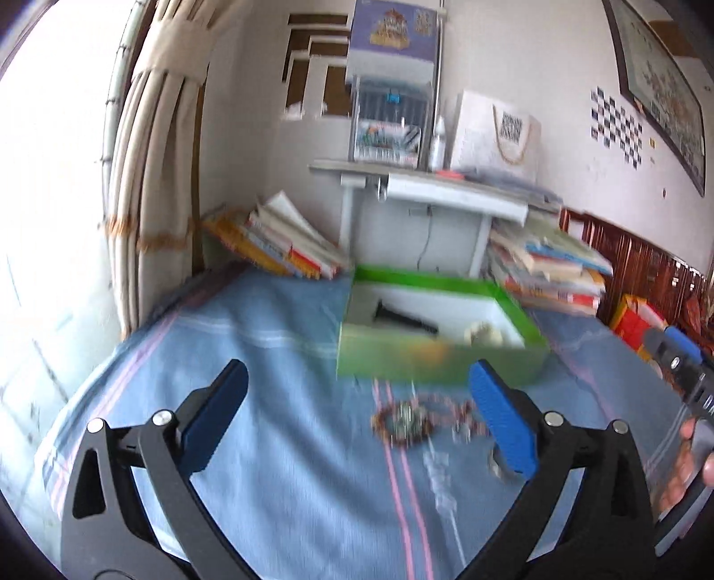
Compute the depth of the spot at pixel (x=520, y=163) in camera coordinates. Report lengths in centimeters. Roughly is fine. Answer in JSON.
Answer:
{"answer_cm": 51}
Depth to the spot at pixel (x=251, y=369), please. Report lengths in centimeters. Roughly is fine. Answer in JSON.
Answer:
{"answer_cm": 31}
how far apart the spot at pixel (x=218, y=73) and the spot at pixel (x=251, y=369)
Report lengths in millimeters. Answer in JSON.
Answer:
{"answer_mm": 577}
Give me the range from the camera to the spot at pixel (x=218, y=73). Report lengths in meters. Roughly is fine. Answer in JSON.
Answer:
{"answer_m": 0.40}
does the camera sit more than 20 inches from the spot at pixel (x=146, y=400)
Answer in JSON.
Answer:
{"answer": false}
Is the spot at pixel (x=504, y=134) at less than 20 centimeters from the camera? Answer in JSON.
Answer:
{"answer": false}
